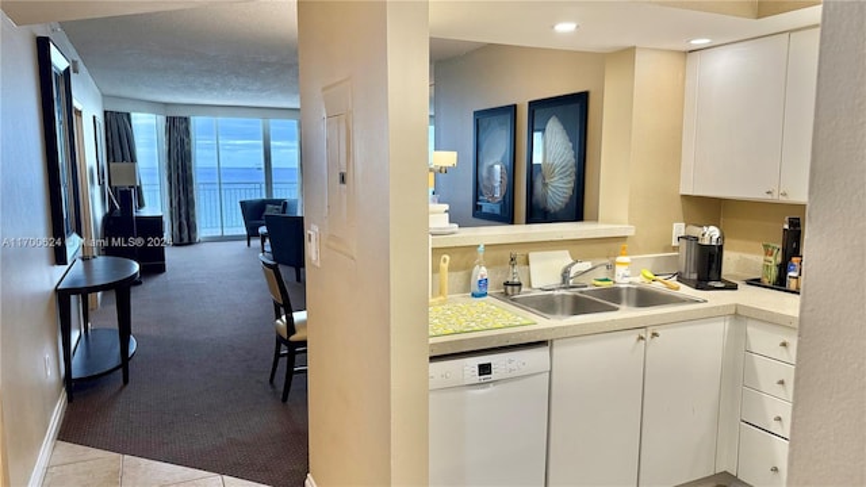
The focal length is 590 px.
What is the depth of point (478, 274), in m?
2.703
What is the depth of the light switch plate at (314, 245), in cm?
241.0
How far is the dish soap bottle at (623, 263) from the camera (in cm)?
297.7
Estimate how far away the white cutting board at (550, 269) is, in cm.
291.0
